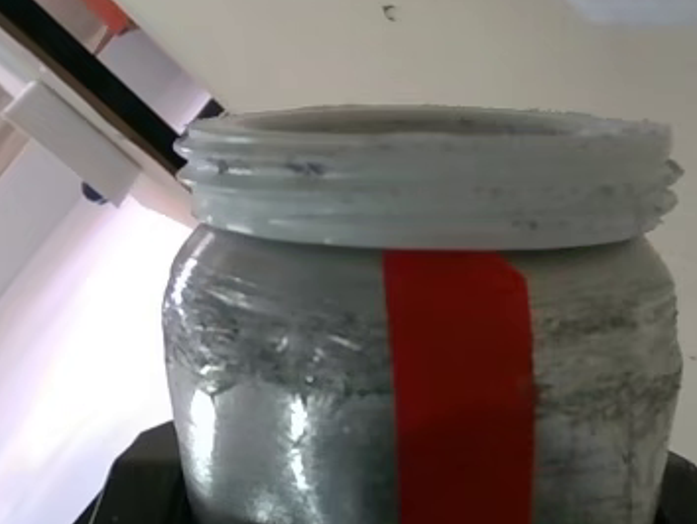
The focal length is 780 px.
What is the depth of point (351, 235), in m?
0.06
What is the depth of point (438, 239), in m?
0.06
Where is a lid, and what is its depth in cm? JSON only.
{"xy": [353, 176], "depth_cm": 5.9}
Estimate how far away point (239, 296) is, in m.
0.06
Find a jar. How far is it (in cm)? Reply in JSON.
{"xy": [424, 353], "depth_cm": 5.7}
